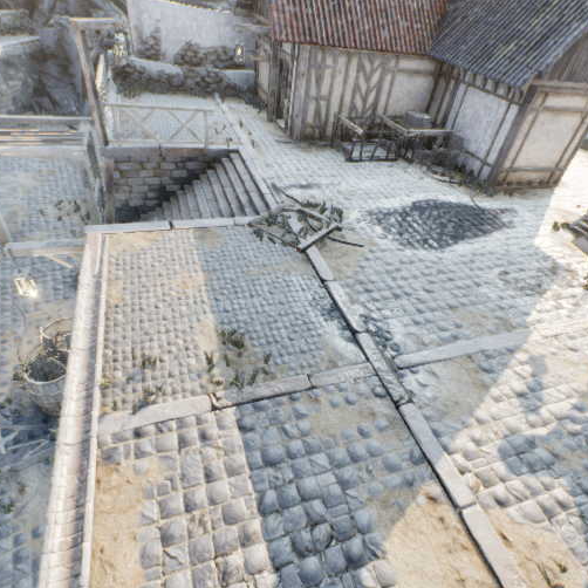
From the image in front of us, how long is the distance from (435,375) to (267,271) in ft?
11.9

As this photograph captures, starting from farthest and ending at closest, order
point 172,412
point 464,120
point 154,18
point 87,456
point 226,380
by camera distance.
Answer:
point 154,18 > point 464,120 > point 226,380 > point 172,412 > point 87,456

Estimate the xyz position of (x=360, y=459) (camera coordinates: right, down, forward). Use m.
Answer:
(0.83, 2.09, 4.67)

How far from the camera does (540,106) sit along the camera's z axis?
10.5 m

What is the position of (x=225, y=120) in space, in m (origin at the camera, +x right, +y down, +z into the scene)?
(-2.59, -6.57, 14.33)

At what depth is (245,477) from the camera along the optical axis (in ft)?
14.3

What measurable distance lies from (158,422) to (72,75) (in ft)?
77.1

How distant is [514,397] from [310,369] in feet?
10.4

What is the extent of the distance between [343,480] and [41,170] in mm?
18423

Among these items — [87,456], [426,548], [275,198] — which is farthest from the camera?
[275,198]

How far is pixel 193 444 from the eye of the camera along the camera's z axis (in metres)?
4.60

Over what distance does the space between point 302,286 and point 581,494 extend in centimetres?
509

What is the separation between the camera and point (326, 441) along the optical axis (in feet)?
15.8

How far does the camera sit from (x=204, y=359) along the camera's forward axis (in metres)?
5.65

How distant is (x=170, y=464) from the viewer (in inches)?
173

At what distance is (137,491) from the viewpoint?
413 centimetres

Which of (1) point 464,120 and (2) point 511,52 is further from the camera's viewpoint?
(1) point 464,120

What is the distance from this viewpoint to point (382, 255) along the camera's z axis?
27.3 ft

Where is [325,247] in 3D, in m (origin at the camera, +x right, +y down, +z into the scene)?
(0.69, -1.02, 8.32)

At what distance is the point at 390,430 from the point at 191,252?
16.7 ft

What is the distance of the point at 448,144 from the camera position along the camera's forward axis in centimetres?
1267

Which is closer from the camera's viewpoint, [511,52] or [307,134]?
[511,52]

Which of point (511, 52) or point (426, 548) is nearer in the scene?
point (426, 548)
